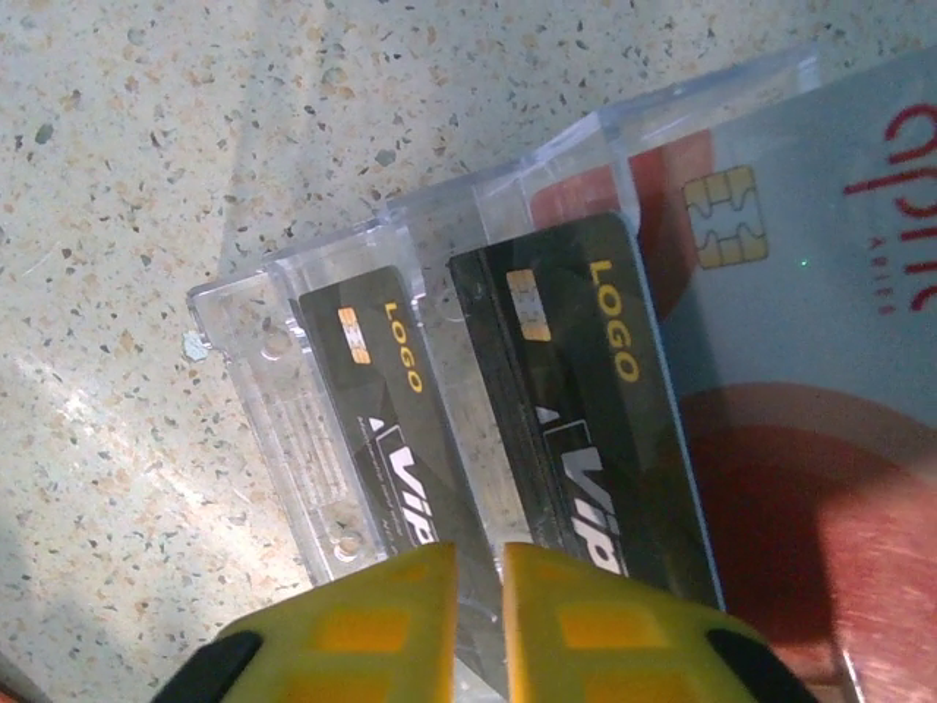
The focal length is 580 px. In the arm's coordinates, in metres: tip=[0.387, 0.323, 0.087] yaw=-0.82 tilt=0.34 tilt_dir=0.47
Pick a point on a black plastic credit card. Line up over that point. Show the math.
Black plastic credit card: pixel (359, 322)
Going straight down, the gripper lands at: (453, 444)
Error right in the picture ≈ -0.020 m
Error up in the picture ≈ 0.038 m
Picture right, in the arm's axes = (cos(yaw), sin(yaw)) = (cos(-0.82), sin(-0.82)) = (0.682, -0.731)
Picture up, in the arm's axes = (-sin(yaw), cos(yaw)) = (0.731, 0.682)
Move = error right · picture right + error up · picture up = -0.020 · (0.682, -0.731) + 0.038 · (0.731, 0.682) = (0.014, 0.041) m
Goal = tip + move = (0.387, 0.323) + (0.014, 0.041) = (0.401, 0.364) m
Length of the move = √(0.014² + 0.041²) = 0.043 m
Lined up already (within 0.02 m)? 0.043 ≥ 0.02, so no
